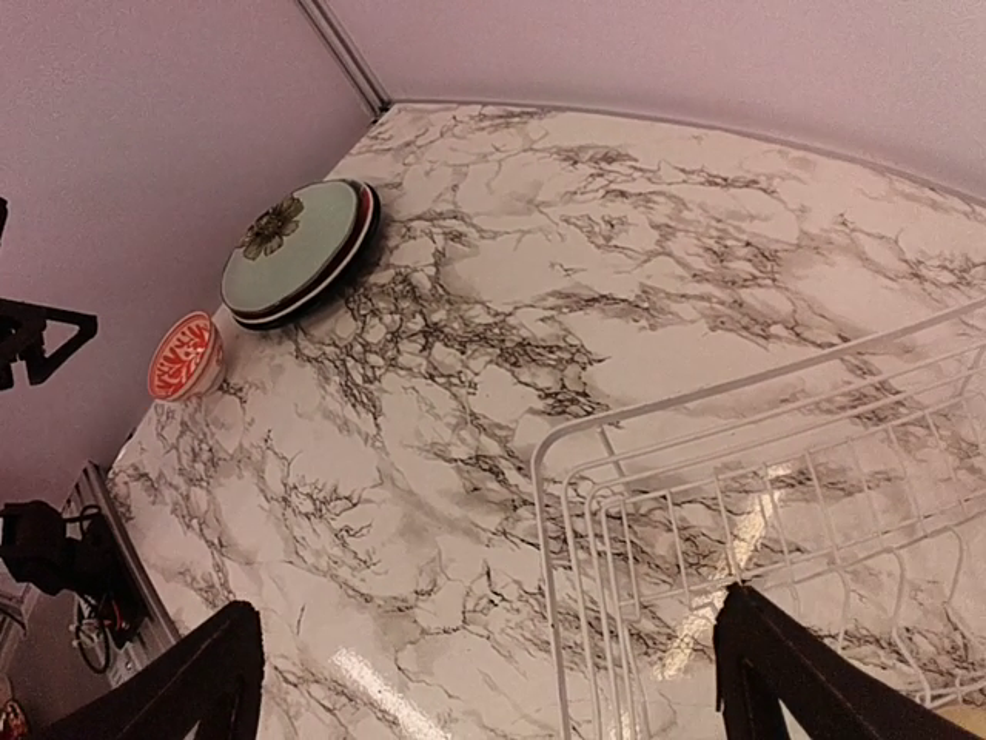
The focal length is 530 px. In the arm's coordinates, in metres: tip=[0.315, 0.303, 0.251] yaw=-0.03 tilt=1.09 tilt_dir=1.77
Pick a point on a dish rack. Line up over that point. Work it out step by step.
Dish rack: at (820, 478)
Where the gripper would land: (642, 656)
Error right in the image ≈ 0.129 m
Error up in the image ≈ 0.089 m
Image right, in the arm's axes = (cos(yaw), sin(yaw)) = (cos(-0.03), sin(-0.03)) = (1.000, -0.030)
Image up, in the arm's axes = (-sin(yaw), cos(yaw)) = (0.030, 1.000)
Move = error right × image right + error up × image up = 0.129 × (1.000, -0.030) + 0.089 × (0.030, 1.000) = (0.132, 0.085) m
New position = tip + move = (0.315, 0.303) + (0.132, 0.085) = (0.447, 0.388) m
Distance to move = √(0.132² + 0.085²) = 0.157 m
Lined up already (within 0.02 m)? 0.157 ≥ 0.02, so no
